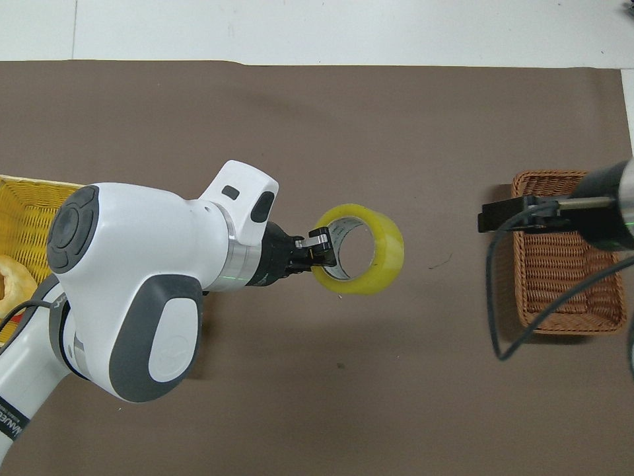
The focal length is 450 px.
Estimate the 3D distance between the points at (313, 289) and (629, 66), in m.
0.808
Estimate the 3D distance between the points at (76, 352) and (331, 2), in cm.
88.9
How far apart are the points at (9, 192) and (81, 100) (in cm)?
23.7
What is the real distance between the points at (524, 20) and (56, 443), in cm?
125.5
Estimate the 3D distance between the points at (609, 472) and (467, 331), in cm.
35.2
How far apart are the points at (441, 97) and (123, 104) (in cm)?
64.8
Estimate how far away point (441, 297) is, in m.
0.866
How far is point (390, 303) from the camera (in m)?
0.865
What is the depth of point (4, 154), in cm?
89.5
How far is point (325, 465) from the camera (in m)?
0.824
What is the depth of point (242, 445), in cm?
82.4
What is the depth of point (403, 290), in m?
0.872
